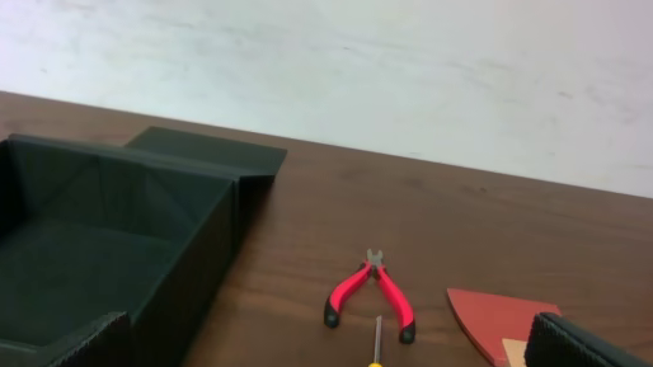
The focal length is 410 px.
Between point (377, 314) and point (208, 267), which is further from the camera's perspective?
point (377, 314)

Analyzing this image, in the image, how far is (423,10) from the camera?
52.7 centimetres

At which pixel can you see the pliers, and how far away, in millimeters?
[395, 297], 340 millimeters

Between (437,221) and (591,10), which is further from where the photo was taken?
(591,10)

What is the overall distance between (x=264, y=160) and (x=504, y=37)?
0.35m

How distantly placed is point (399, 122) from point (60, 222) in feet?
1.42

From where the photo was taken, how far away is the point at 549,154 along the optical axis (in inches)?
23.73

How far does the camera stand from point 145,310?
0.20m

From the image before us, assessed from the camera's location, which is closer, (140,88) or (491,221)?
(491,221)

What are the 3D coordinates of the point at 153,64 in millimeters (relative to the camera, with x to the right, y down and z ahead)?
(-245, -168, 586)

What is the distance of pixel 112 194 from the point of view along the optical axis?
35.7 centimetres

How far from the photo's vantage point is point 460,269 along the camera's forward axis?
400mm

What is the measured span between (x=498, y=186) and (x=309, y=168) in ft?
0.88

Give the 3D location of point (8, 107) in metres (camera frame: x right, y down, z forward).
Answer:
(-0.448, -0.107, 0.579)

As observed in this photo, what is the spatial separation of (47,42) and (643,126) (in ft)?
2.79

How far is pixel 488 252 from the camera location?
0.43 metres

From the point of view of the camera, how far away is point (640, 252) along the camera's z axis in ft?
1.56

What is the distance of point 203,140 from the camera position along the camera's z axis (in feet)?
1.85
